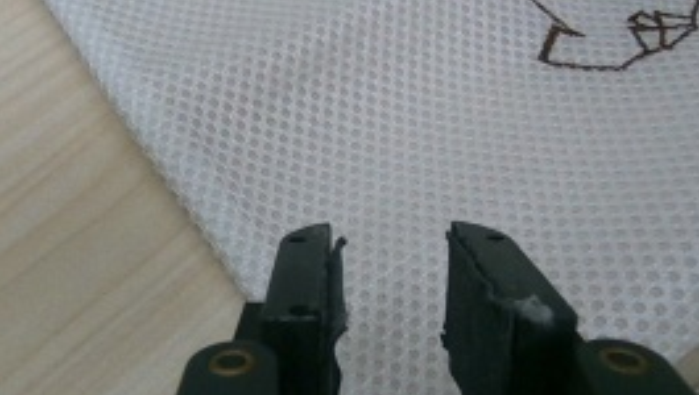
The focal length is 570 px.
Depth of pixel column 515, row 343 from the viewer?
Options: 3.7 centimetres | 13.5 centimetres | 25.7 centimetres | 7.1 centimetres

7.1 centimetres

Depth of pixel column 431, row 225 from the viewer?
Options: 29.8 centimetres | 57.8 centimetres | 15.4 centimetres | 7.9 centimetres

15.4 centimetres

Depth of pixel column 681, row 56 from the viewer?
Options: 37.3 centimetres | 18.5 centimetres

18.5 centimetres

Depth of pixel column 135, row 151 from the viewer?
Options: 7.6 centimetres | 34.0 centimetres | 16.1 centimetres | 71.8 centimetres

16.1 centimetres

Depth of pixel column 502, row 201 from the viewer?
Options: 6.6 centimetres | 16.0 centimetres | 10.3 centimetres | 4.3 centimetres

16.0 centimetres

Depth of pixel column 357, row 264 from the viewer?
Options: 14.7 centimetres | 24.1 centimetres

14.7 centimetres

